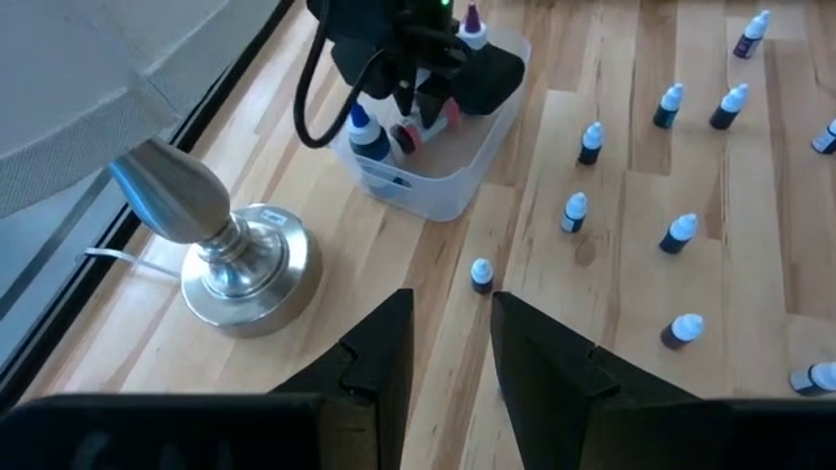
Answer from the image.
Answer right or left: which side of the white cap at (683, 227) is the gripper on in the image? Format: JSON
Answer:
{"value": "left"}
The bottle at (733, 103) is the goal: which vertical direction on screen gets the white cap at (683, 227) there? Format: JSON
Answer:
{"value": "up"}
In this photo, is the gripper on the right or the left side of the bottle? Format: JSON
Answer:
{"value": "left"}
gripper goes 200 mm forward, fingertips short of the bottle? Format: JSON
Answer:
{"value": true}
